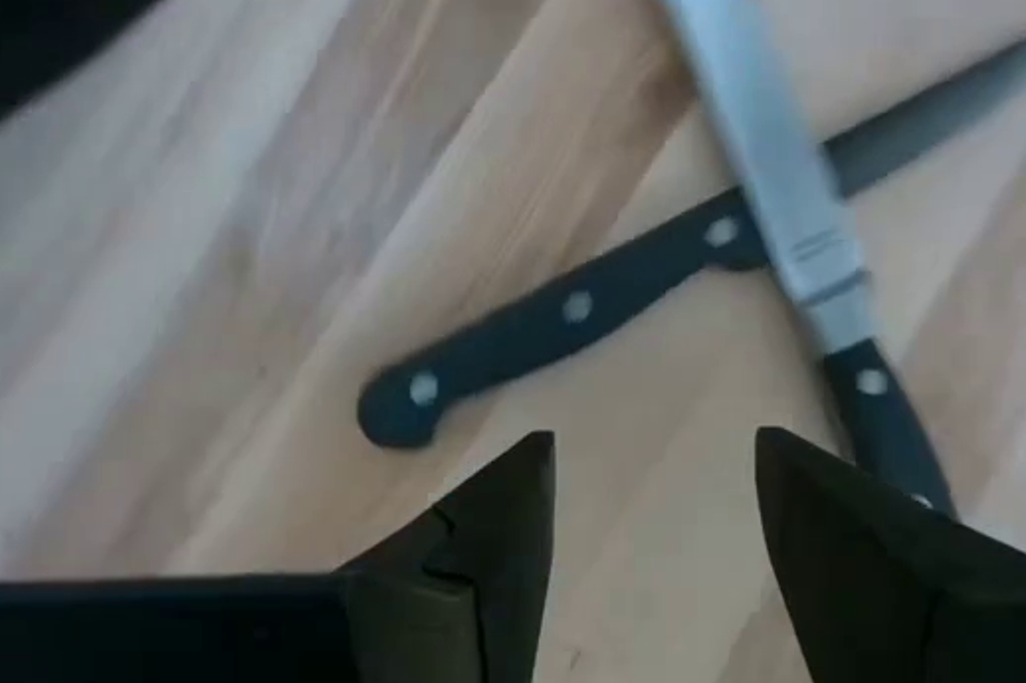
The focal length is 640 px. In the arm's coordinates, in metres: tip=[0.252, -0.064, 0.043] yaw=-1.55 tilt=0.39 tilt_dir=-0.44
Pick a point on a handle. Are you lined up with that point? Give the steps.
Handle: at (573, 311)
Spot straight below the gripper: (600, 419)
Offset right in the picture ≈ -0.008 m
Offset up in the picture ≈ 0.028 m
Picture right, in the arm's axes = (cos(yaw), sin(yaw)) = (cos(-1.55), sin(-1.55)) = (0.021, -1.000)
Picture up, in the arm's axes = (-sin(yaw), cos(yaw)) = (1.000, 0.021)
Move = offset right · picture right + offset up · picture up = -0.008 · (0.021, -1.000) + 0.028 · (1.000, 0.021) = (0.028, 0.009) m
Target = tip + move = (0.252, -0.064) + (0.028, 0.009) = (0.280, -0.055) m
Length of the move = √(0.028² + 0.009²) = 0.029 m
Lined up (within 0.02 m)? 0.029 ≥ 0.02, so no
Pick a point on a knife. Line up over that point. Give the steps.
Knife: at (781, 163)
Spot straight below the gripper: (600, 419)
Offset right in the picture ≈ 0.047 m
Offset up in the picture ≈ 0.069 m
Picture right, in the arm's axes = (cos(yaw), sin(yaw)) = (cos(-1.55), sin(-1.55)) = (0.021, -1.000)
Picture up, in the arm's axes = (-sin(yaw), cos(yaw)) = (1.000, 0.021)
Move = offset right · picture right + offset up · picture up = 0.047 · (0.021, -1.000) + 0.069 · (1.000, 0.021) = (0.070, -0.046) m
Target = tip + move = (0.252, -0.064) + (0.070, -0.046) = (0.322, -0.110) m
Length of the move = √(0.070² + (-0.046)²) = 0.084 m
Lined up before moving (within 0.02 m)? 0.084 ≥ 0.02, so no
